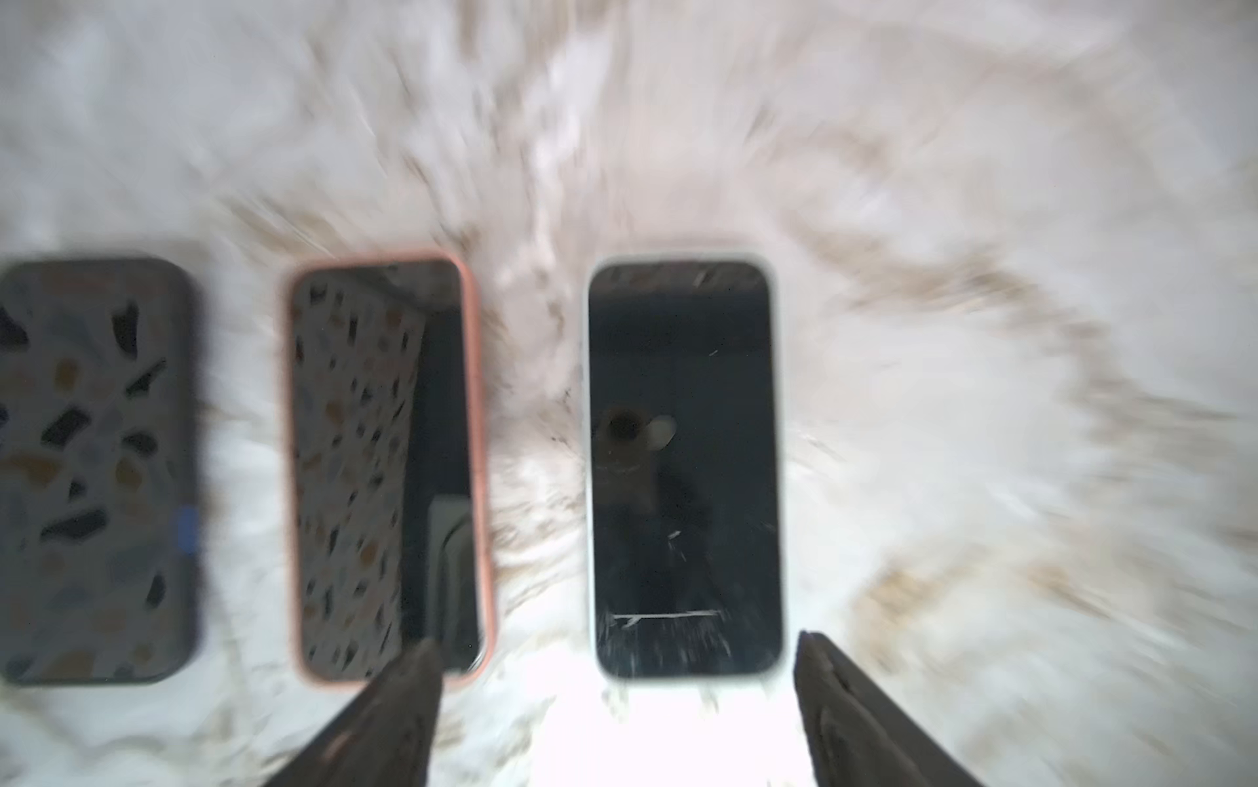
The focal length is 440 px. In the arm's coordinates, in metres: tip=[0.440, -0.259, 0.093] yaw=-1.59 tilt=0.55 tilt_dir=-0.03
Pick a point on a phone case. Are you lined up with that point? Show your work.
Phone case: pixel (347, 613)
Spot straight below the gripper: (614, 574)
Offset right in the picture ≈ -0.099 m
Offset up in the picture ≈ -0.013 m
Picture right, in the arm's axes = (cos(yaw), sin(yaw)) = (cos(-1.59), sin(-1.59)) = (-0.019, -1.000)
Picture up, in the arm's axes = (-sin(yaw), cos(yaw)) = (1.000, -0.019)
Move = offset right × picture right + offset up × picture up = -0.099 × (-0.019, -1.000) + (-0.013) × (1.000, -0.019) = (-0.011, 0.099) m
Goal = tip + move = (0.440, -0.259) + (-0.011, 0.099) = (0.429, -0.160) m
Distance to move = √((-0.011)² + 0.099²) = 0.100 m
Lined up (within 0.02 m)? 0.100 ≥ 0.02, so no
